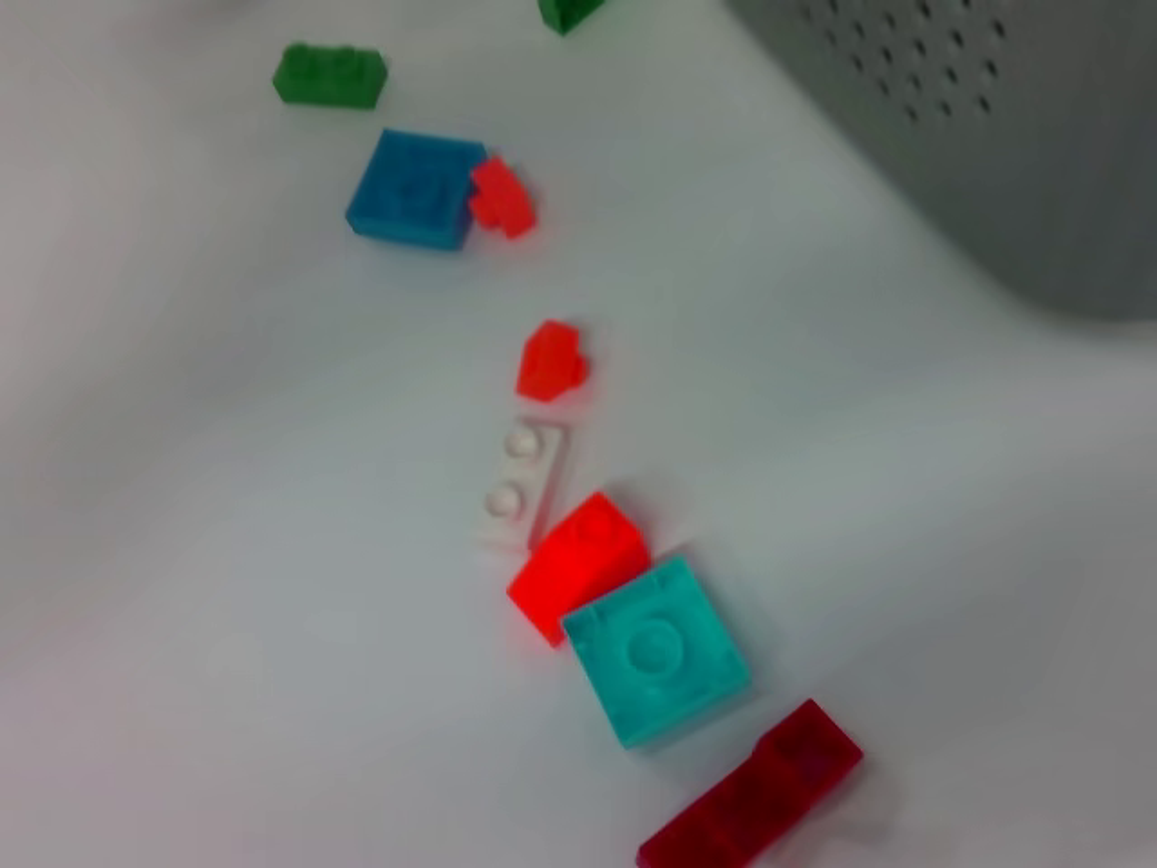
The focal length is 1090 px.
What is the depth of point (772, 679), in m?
0.241
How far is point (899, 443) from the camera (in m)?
0.261
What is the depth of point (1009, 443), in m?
0.256
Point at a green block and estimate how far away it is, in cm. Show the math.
Pixel: (328, 75)
Endpoints: (276, 71), (385, 80)
Apparent size = sqrt((385 - 276)^2 + (80 - 71)^2) = 109 px
Real size ≈ 3.4 cm
Distance from the camera = focal length * real size / apparent size = 1090 * 3.4 / 109 = 34.0 cm
